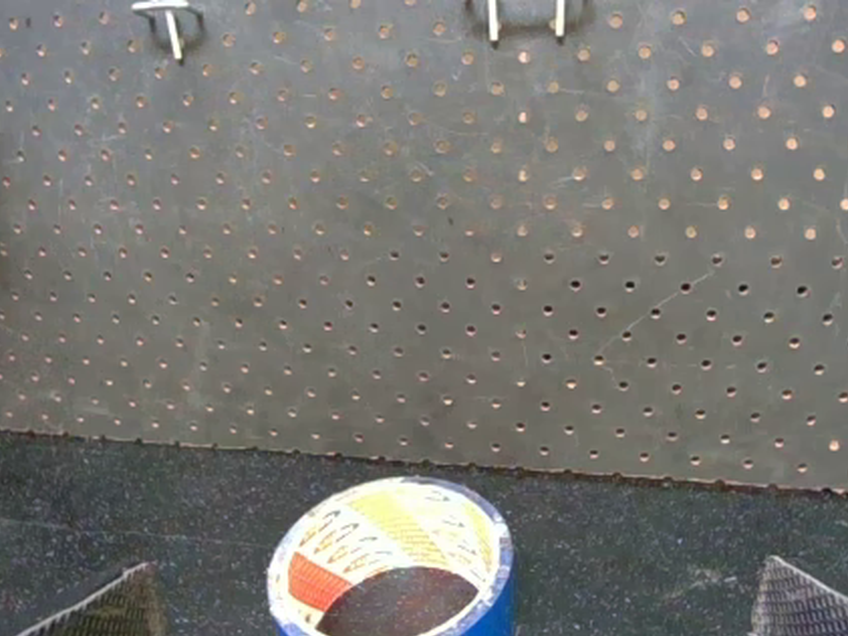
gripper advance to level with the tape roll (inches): 5.8
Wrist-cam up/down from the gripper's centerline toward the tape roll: down
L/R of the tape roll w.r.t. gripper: left
